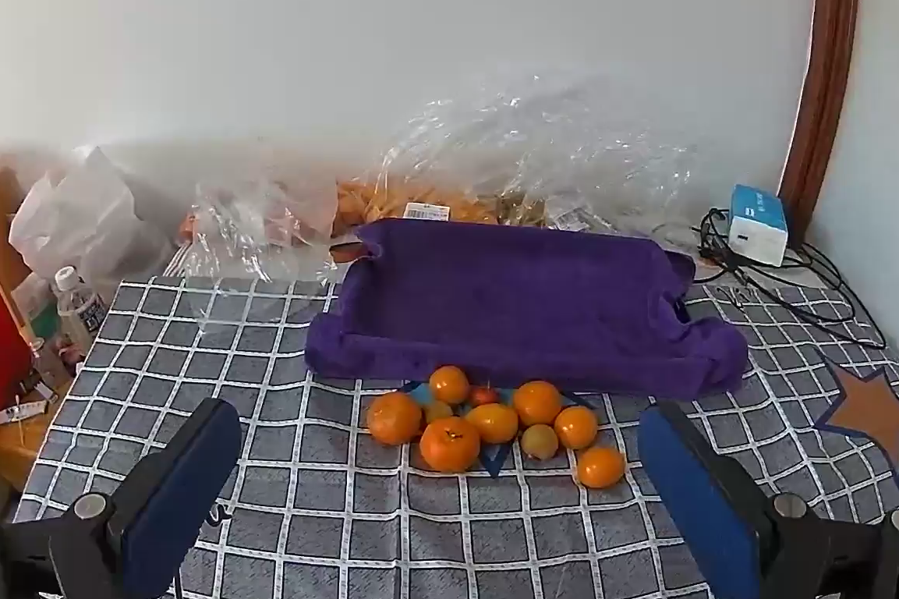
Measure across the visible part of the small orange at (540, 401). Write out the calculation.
Real size ≈ 3.9 cm
Opposite edges: (512, 403), (562, 401)
Size in the image = √((562 − 512)² + (403 − 401)²) = 50 px
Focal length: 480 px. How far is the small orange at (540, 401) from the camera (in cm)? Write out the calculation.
Distance from the camera = focal length × real size / size in the image = 480 × 3.9 / 50 = 37.4 cm
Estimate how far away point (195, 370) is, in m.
0.393
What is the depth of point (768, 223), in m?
0.547
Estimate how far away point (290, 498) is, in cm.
29.9
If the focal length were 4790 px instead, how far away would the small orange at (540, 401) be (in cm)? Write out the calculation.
Distance from the camera = focal length × real size / size in the image = 4790 × 3.9 / 50 = 373.6 cm
